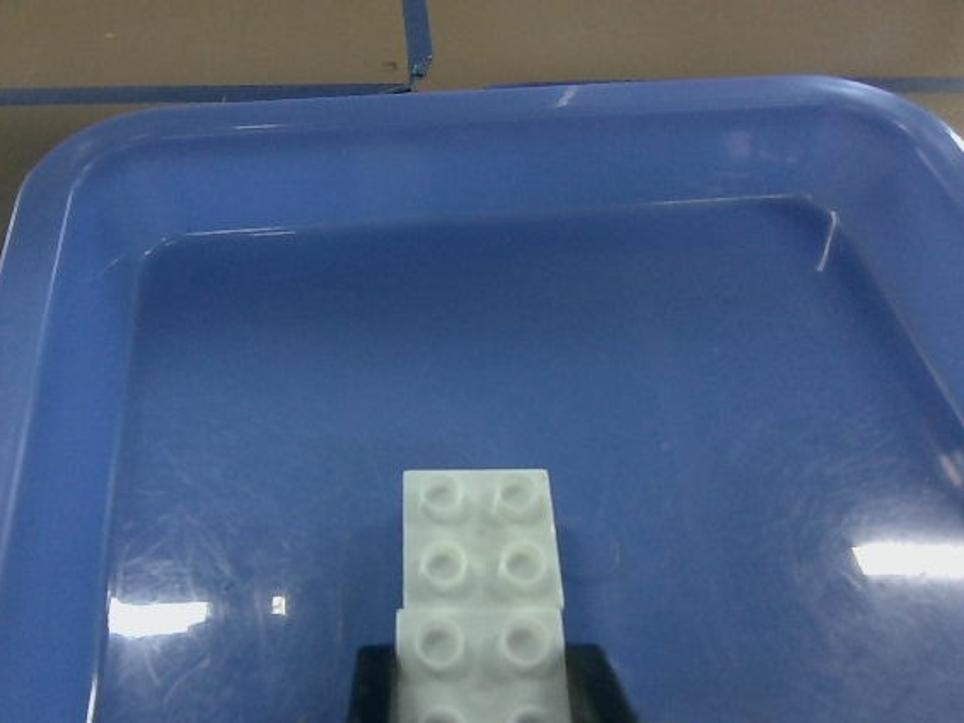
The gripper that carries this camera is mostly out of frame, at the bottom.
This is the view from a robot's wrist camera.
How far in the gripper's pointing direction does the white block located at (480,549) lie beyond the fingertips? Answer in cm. 0.7
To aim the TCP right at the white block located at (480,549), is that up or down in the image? up
